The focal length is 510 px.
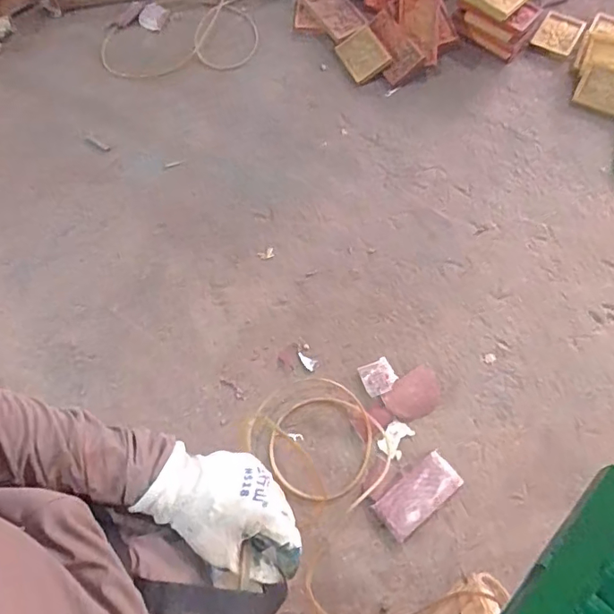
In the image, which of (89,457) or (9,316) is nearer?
(89,457)

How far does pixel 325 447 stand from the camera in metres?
1.301

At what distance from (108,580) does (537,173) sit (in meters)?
1.589

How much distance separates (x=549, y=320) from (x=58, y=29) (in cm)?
189.4

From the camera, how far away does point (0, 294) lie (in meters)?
1.447

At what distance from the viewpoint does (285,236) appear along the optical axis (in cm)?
151.5

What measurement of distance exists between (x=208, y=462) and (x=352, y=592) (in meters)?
0.942

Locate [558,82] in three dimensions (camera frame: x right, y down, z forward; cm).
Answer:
(82.4, -73.6, 168.3)

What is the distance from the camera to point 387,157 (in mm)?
1617

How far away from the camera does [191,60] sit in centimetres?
173.1

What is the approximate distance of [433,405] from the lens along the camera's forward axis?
4.378 ft

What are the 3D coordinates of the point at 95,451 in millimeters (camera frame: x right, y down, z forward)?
(-168, 115, 407)

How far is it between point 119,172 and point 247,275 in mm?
540

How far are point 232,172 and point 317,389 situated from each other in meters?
0.754

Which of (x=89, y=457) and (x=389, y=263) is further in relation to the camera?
(x=389, y=263)

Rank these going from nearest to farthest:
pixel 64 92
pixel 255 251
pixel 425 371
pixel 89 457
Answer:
pixel 89 457 < pixel 425 371 < pixel 255 251 < pixel 64 92

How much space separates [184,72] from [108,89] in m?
0.254

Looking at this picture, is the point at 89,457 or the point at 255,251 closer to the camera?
the point at 89,457

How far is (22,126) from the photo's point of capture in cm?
162.0

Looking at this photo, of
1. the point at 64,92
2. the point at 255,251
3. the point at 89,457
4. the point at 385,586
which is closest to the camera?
the point at 89,457

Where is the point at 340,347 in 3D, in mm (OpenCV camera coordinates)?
(90, 110, 1380)

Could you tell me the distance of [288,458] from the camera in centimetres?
129.0

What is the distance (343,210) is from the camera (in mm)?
1535
